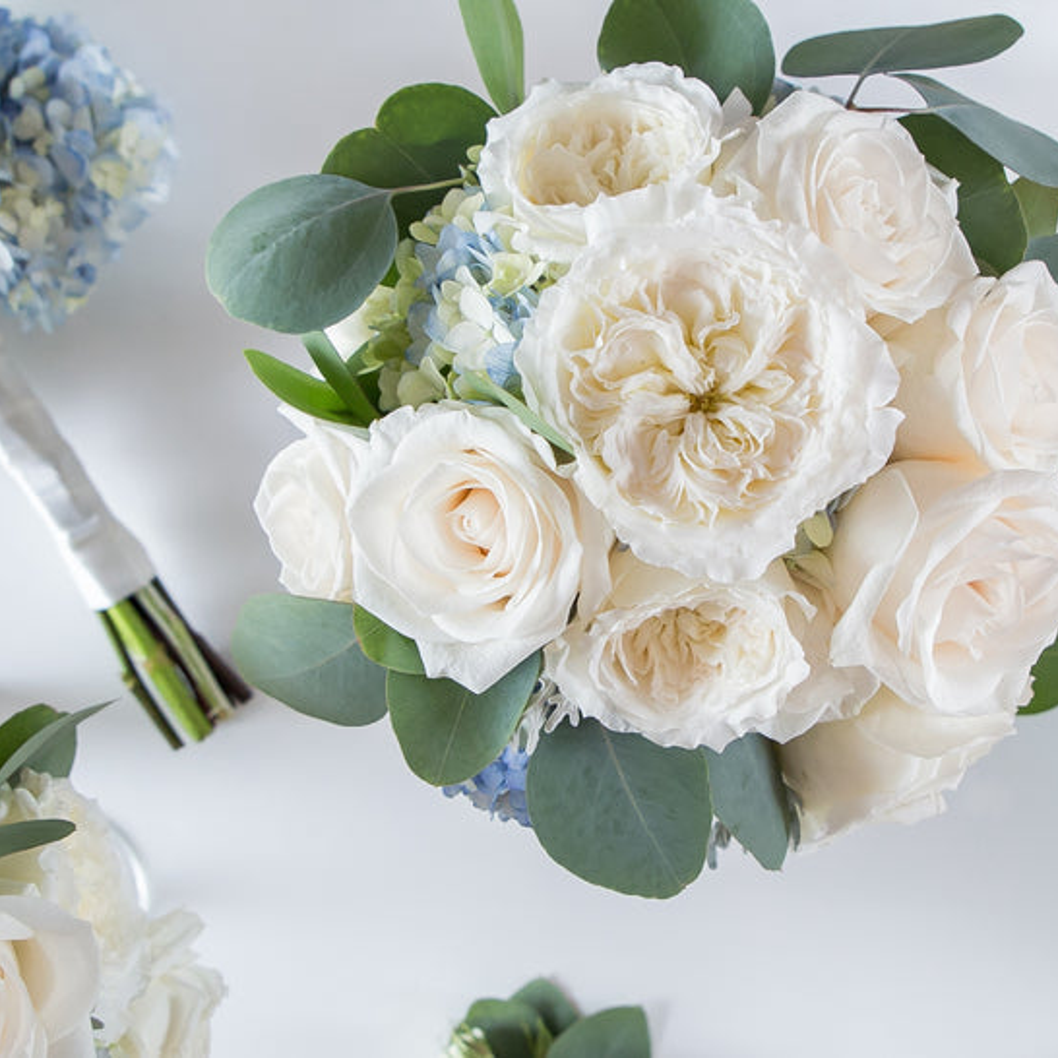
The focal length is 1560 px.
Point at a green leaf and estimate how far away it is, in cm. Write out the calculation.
Pixel: (903, 47)
Edge pixels: (785, 62), (1020, 33)
Apparent span = sqrt((1020 - 785)^2 + (62 - 33)^2) = 237 px
Actual span: about 6.6 cm
Distance from the camera = focal length * actual span / apparent span = 1560 * 6.6 / 237 = 43.4 cm
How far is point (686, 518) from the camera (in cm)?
34.5
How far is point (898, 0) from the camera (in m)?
0.628
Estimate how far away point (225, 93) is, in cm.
62.0
